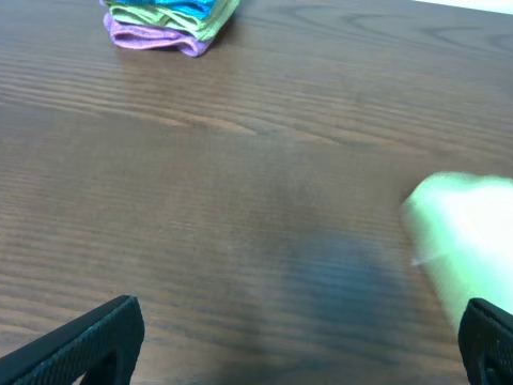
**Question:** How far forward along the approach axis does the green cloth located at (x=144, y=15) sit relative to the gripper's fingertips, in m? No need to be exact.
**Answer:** Estimated 0.31 m.

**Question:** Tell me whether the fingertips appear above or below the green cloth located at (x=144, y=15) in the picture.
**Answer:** The fingertips appear below the green cloth located at (x=144, y=15) in the picture.

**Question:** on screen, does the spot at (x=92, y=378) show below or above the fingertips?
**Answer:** The spot at (x=92, y=378) appears below the fingertips in the shot.

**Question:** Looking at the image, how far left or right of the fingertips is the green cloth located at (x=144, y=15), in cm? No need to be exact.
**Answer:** My estimate is 15 cm left.

